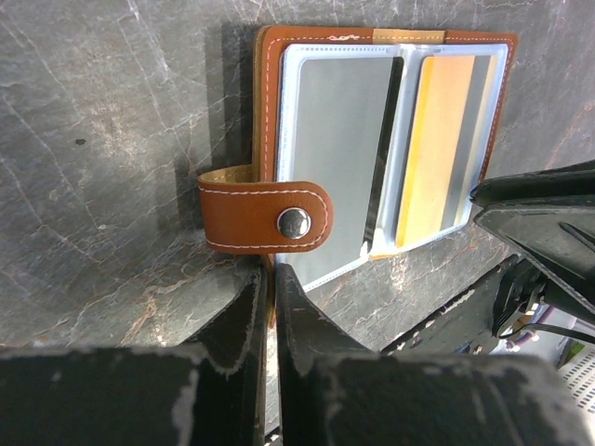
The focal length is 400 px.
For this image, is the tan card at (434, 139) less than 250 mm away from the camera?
yes
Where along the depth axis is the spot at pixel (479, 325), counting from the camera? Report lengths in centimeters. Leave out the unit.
36.5
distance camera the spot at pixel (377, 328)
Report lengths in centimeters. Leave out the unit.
24.3
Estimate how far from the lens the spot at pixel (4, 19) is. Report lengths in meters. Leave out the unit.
0.080
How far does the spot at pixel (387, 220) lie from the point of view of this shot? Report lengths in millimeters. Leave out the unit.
182
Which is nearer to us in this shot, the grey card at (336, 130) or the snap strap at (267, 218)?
snap strap
